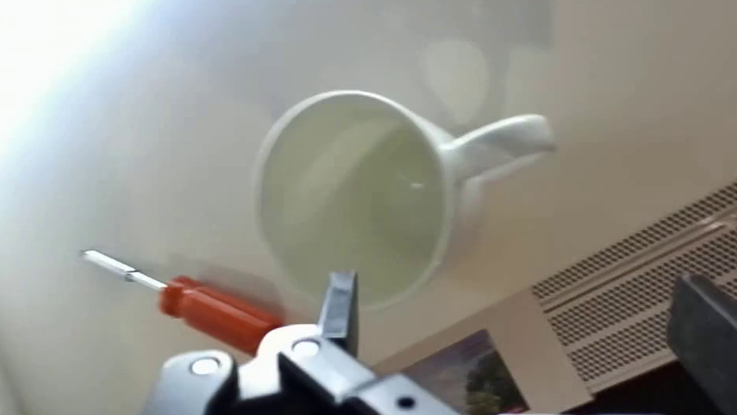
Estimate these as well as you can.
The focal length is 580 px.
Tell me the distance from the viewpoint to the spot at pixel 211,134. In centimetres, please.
~39.8 cm
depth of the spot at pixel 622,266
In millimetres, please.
~437 mm
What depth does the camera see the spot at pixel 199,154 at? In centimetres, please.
~40.3 cm
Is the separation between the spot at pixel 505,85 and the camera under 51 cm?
yes
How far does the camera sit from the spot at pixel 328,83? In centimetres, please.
~35.7 cm
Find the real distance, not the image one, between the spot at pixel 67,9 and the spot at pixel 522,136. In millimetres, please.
~390 mm
